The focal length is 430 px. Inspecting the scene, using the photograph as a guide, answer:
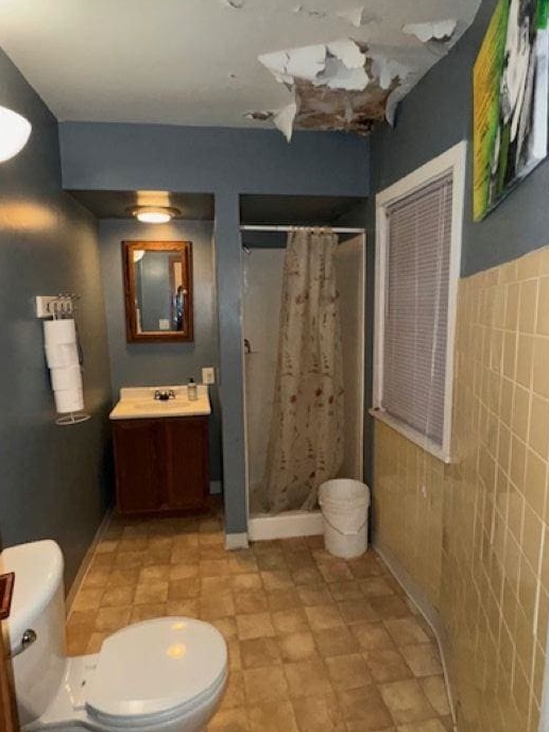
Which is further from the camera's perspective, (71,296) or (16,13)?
(71,296)

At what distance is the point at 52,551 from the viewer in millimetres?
1292

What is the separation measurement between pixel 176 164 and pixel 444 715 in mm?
2706

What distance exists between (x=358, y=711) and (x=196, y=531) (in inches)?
58.7

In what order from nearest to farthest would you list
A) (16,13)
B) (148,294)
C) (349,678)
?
(16,13) → (349,678) → (148,294)

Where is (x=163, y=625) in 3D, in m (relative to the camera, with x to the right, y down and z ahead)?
(-0.37, 0.86, 1.43)

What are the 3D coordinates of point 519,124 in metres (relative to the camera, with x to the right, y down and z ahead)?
(0.55, -0.54, 0.99)

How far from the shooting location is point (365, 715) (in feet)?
5.10

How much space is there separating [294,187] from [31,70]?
1.33m

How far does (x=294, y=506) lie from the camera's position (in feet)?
9.29

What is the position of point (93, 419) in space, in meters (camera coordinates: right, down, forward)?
(-1.14, 0.34, 2.69)

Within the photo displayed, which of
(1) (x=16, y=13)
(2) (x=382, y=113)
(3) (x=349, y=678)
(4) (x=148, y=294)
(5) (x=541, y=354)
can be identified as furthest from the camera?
(4) (x=148, y=294)

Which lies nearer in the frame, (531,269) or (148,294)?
(531,269)

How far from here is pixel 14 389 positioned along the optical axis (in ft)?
5.21

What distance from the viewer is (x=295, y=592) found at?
2206 millimetres

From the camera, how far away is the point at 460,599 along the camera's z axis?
1490 millimetres

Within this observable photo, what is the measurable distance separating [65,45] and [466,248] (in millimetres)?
1653

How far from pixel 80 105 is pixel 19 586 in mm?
2056

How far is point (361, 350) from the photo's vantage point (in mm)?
2643

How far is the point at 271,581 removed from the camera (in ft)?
7.52

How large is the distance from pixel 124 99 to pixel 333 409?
2.00 meters

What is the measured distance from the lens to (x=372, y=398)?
2.55 meters

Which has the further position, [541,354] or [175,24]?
[175,24]
